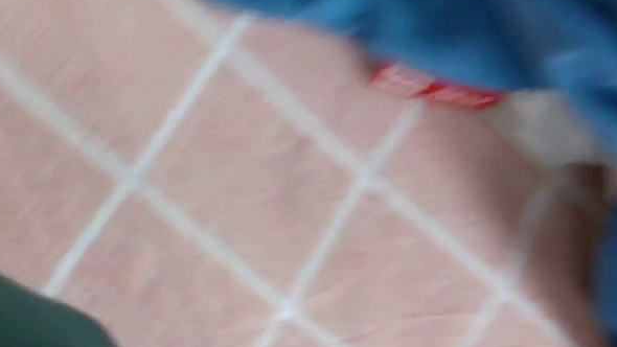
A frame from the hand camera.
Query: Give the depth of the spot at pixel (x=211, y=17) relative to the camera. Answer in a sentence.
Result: The picture puts the spot at pixel (x=211, y=17) at a depth of 224 mm.
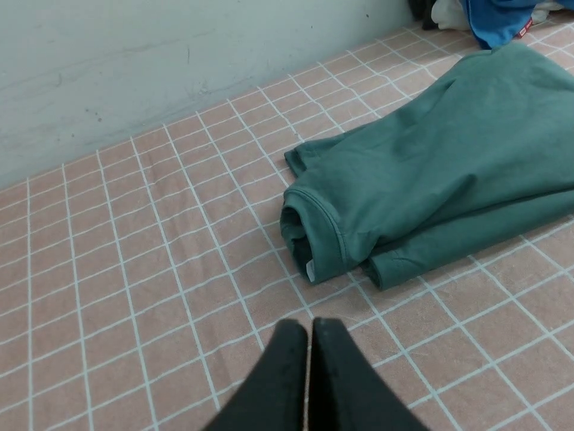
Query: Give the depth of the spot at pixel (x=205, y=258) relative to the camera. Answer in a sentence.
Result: The picture puts the spot at pixel (x=205, y=258) at a depth of 532 mm.
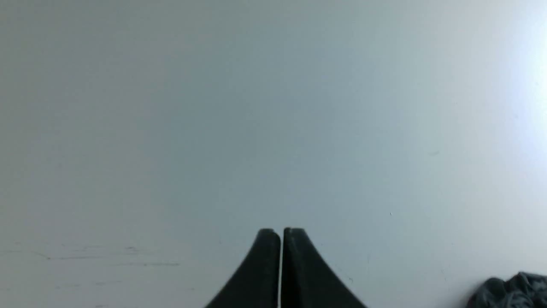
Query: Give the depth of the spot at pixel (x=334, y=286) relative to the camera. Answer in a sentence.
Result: The picture puts the spot at pixel (x=334, y=286) at a depth of 83 mm.
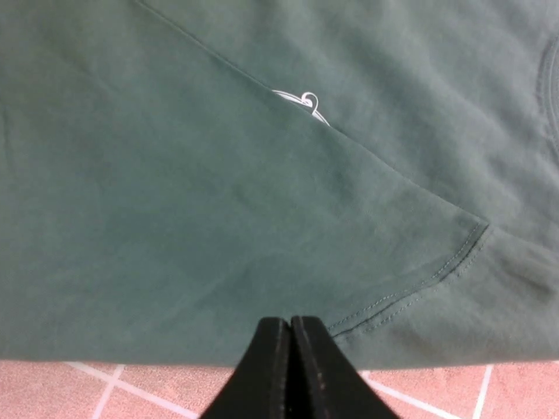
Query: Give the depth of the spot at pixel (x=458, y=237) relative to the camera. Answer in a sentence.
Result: The picture puts the spot at pixel (x=458, y=237) at a depth of 246 mm.
